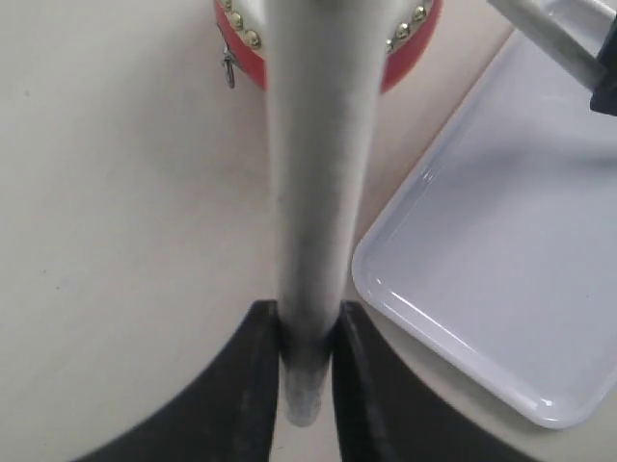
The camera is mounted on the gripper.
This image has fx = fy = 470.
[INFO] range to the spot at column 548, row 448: 33.6 centimeters.
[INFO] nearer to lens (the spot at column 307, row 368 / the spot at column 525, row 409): The spot at column 307, row 368.
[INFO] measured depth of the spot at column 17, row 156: 36.3 centimeters.
